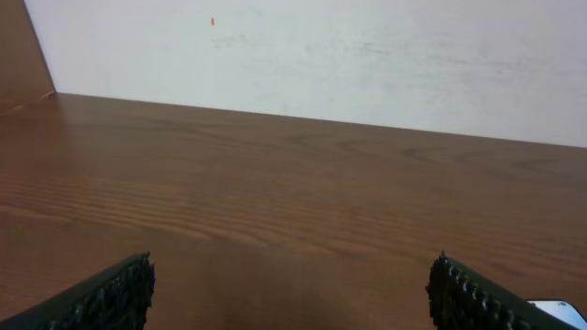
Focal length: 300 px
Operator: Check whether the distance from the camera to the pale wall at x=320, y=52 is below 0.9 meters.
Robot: yes
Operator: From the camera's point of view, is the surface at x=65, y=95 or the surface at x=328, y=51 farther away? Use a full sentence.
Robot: Depth comparison of the surface at x=328, y=51 and the surface at x=65, y=95: the farther is the surface at x=65, y=95.
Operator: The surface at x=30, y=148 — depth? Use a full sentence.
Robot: The surface at x=30, y=148 is at a depth of 0.453 meters.
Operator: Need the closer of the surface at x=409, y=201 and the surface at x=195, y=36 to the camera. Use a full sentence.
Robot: Out of the surface at x=409, y=201 and the surface at x=195, y=36, closest to the camera is the surface at x=409, y=201.
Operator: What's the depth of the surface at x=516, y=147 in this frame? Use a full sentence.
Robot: The camera depth at the surface at x=516, y=147 is 0.576 meters.
